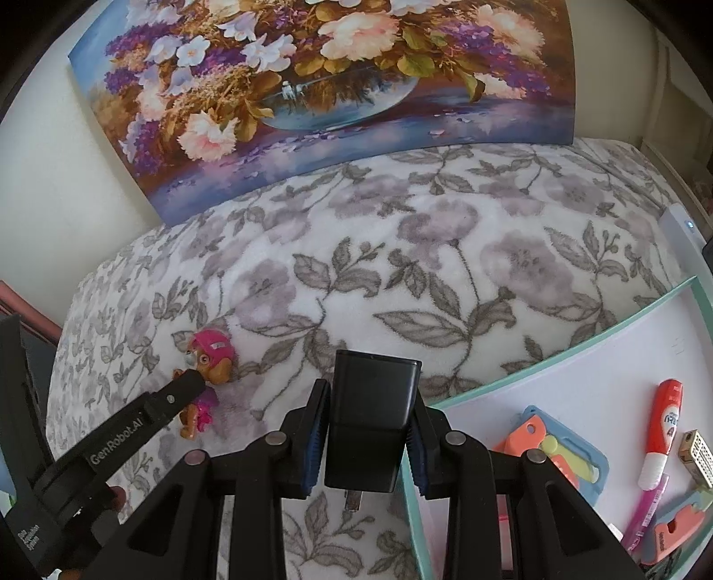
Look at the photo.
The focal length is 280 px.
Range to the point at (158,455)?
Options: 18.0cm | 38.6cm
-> 18.0cm
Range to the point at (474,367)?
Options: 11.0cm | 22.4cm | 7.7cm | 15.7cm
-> 15.7cm
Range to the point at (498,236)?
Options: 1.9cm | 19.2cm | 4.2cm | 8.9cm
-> 19.2cm
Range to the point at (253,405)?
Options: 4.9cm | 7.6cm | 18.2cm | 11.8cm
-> 18.2cm
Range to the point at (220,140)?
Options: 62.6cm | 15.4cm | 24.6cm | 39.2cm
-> 24.6cm
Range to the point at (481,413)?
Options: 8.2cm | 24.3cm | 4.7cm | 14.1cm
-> 14.1cm
